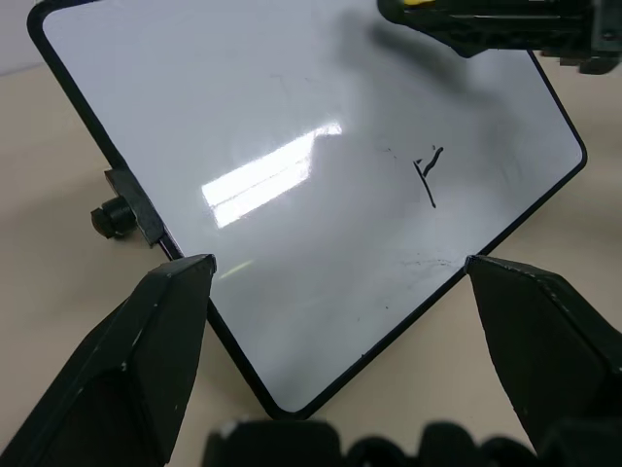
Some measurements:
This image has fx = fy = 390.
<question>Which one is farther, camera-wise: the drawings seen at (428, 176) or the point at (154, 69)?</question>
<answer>drawings seen at (428, 176)</answer>
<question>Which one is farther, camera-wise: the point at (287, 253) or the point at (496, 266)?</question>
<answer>point at (287, 253)</answer>
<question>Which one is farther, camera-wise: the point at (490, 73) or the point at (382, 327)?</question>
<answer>point at (490, 73)</answer>
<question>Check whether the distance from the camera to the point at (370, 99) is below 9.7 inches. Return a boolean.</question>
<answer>true</answer>
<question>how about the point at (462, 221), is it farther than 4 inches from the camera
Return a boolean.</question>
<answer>true</answer>
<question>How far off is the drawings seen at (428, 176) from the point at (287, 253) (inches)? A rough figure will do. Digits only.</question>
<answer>3</answer>
